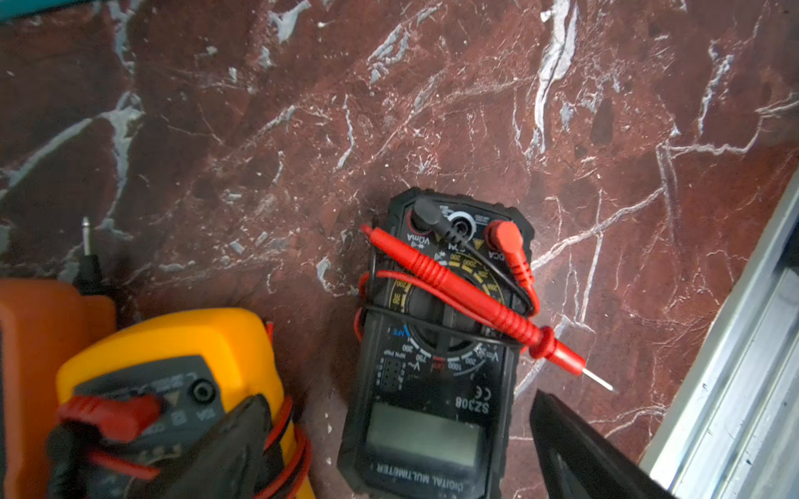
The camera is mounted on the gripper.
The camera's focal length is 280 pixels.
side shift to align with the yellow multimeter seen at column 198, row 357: Left by 6.8 cm.
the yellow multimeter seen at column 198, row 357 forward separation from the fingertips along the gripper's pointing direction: 0.7 cm.
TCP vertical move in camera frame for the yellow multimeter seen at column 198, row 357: Up.
